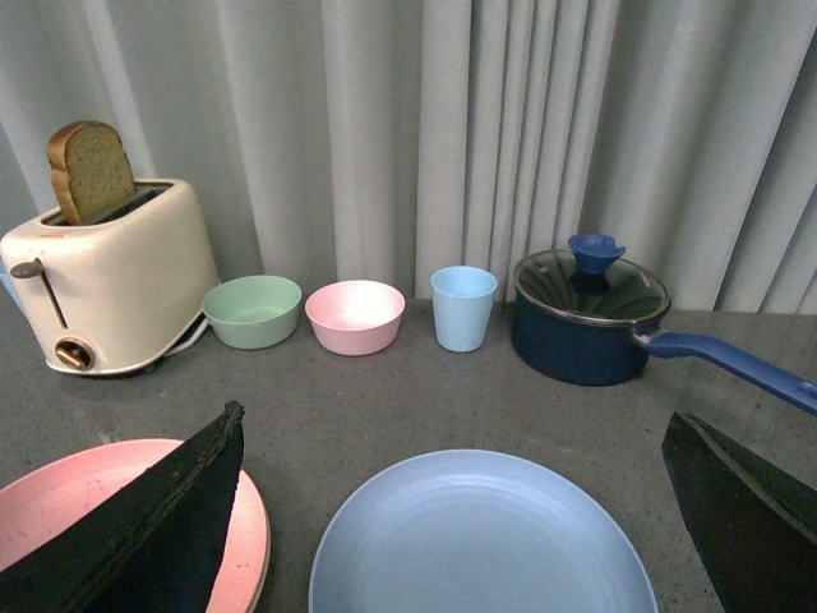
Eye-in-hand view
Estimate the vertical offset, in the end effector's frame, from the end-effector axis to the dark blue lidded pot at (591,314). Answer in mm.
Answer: 183 millimetres down.
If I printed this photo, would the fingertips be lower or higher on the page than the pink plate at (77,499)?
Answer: Higher.
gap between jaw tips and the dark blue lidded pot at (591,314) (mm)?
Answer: Approx. 438 millimetres.
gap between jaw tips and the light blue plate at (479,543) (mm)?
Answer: Approx. 316 millimetres.
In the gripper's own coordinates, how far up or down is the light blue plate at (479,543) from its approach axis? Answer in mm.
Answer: 267 millimetres down.
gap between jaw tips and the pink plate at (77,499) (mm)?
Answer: Approx. 413 millimetres.
